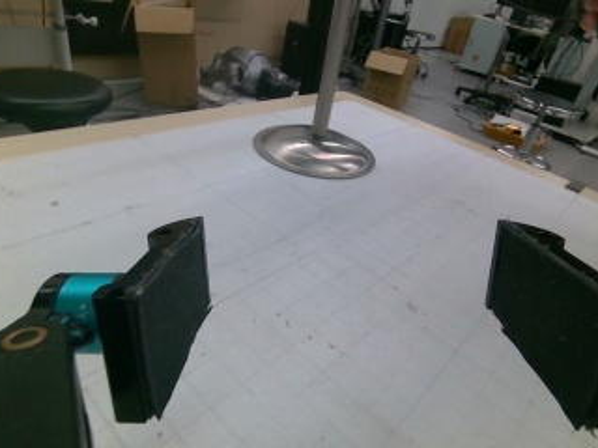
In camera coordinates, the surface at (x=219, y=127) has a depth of 50 centimeters.
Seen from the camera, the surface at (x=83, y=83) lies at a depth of 115 centimeters.
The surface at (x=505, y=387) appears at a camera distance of 24 centimeters.
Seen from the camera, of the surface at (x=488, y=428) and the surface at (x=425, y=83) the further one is the surface at (x=425, y=83).
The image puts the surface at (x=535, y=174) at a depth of 59 centimeters.
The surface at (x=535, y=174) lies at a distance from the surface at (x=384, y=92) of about 242 centimeters.
